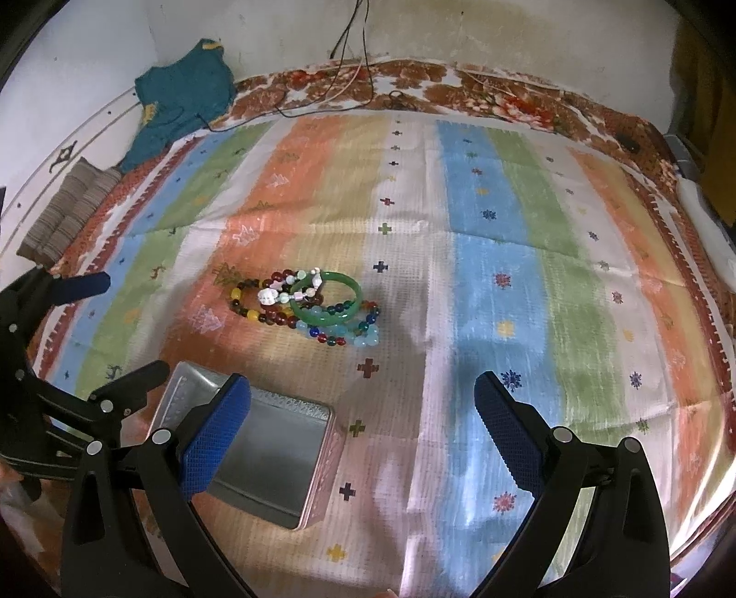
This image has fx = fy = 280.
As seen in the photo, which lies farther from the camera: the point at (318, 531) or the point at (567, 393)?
The point at (567, 393)
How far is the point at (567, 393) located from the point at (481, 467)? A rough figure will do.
120 mm
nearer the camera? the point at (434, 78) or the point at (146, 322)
The point at (146, 322)
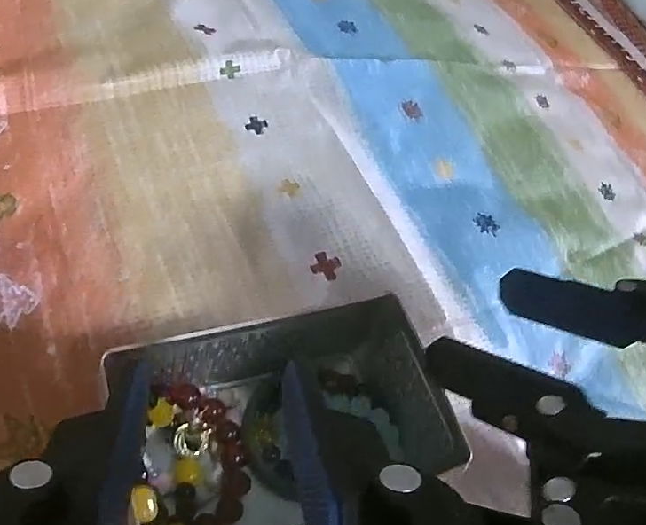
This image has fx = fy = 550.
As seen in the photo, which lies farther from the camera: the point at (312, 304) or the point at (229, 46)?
The point at (229, 46)
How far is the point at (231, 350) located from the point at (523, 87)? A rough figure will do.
447 mm
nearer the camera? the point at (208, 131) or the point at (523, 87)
The point at (208, 131)
